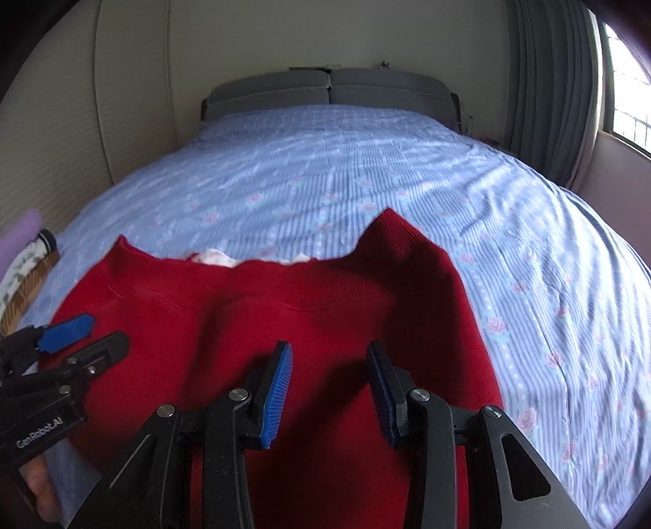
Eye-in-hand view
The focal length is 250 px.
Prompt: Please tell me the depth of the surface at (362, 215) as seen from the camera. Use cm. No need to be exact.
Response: 28

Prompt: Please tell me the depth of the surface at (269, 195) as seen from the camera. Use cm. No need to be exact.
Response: 34

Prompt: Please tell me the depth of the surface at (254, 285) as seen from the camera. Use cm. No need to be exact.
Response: 17

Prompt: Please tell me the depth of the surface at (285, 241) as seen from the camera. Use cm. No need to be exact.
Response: 25

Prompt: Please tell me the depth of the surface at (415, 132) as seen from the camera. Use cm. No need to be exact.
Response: 96

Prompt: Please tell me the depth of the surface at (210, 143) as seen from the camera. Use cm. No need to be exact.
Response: 94

